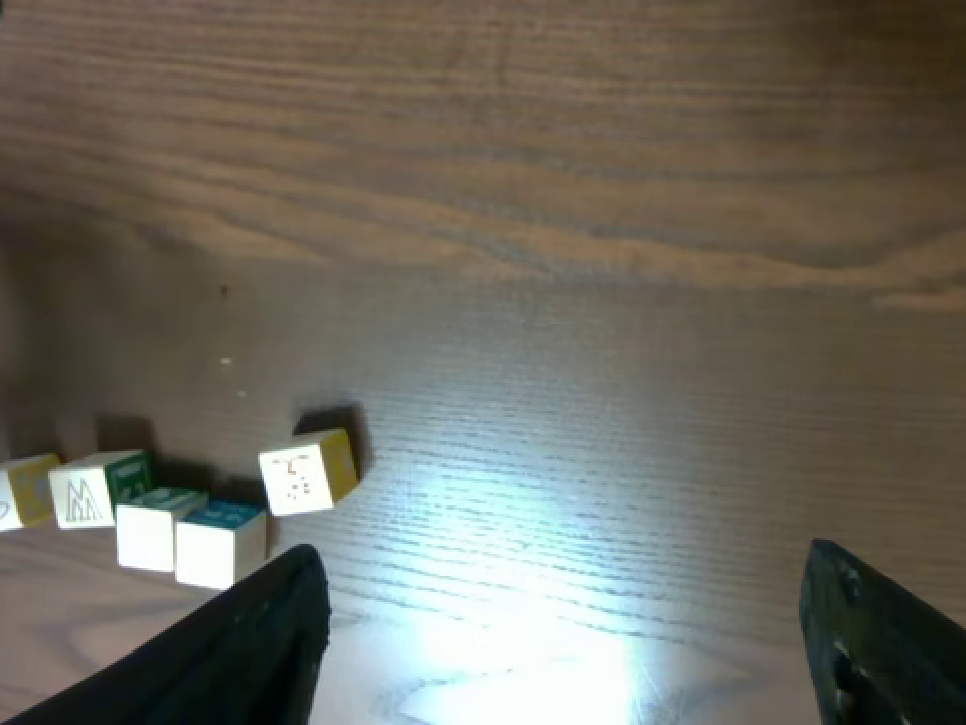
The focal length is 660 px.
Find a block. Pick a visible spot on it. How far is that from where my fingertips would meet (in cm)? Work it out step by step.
Where the fingertips would meet: pixel (549, 599), depth ≈ 9.5 cm
Block: pixel (5, 494), depth ≈ 31.5 cm
Ahead = object depth - fingertip depth = 31.5 - 9.5 = 22.0 cm
Right of the fingertips ≈ -26.6 cm
Down from the fingertips ≈ 3.1 cm
Straight-line distance = sqrt(ahead^2 + right^2 + down^2) = sqrt(22.0^2 + (-26.6)^2 + 3.1^2) = 34.7 cm
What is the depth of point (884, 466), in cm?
28.7
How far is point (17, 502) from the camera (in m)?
0.316
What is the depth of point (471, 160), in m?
0.294
